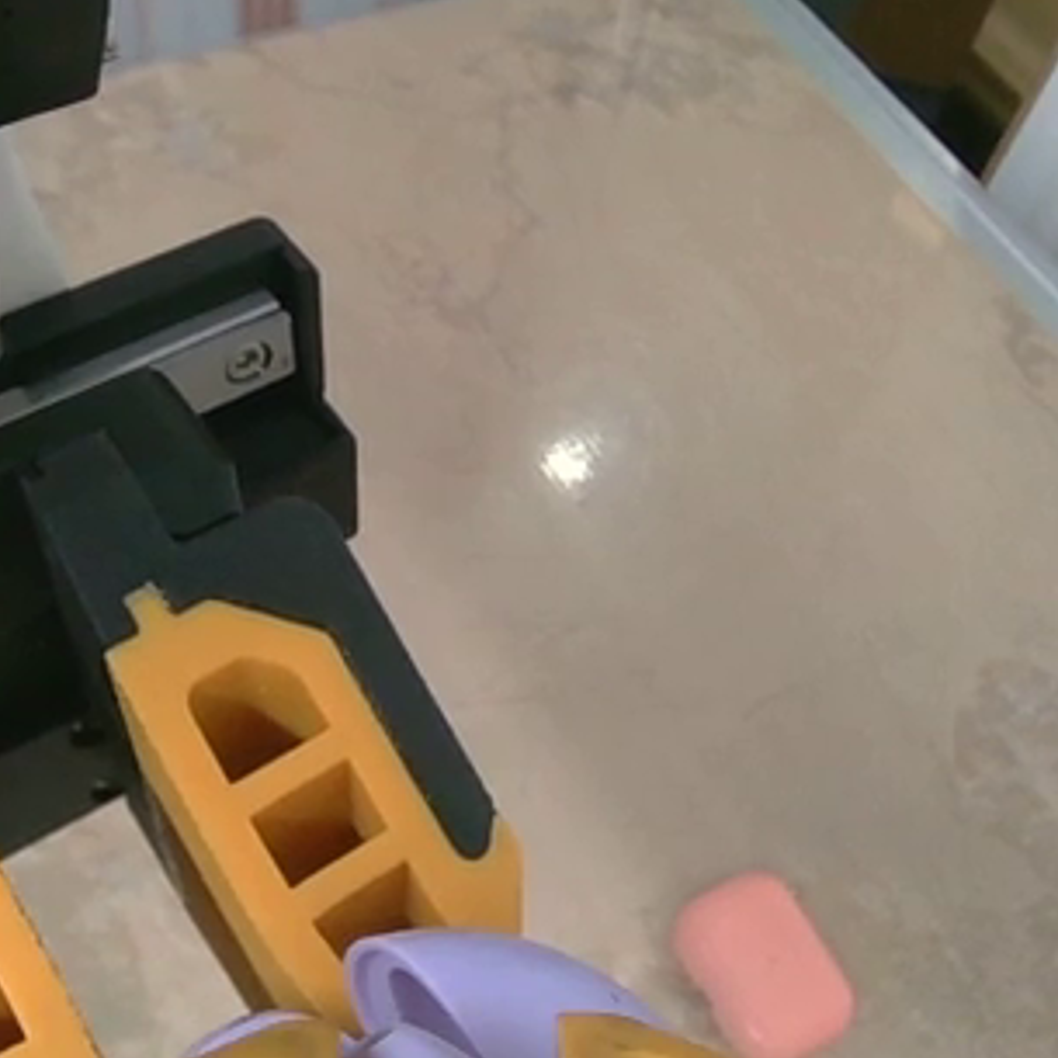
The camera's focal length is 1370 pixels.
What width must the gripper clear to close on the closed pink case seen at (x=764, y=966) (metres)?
Somewhere near 0.045 metres.
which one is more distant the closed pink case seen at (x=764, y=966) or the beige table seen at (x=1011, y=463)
That would be the beige table.
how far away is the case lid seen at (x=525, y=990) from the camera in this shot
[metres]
About 0.101 metres from the camera.
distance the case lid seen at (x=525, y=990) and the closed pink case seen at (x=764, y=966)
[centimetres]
~36.5 centimetres
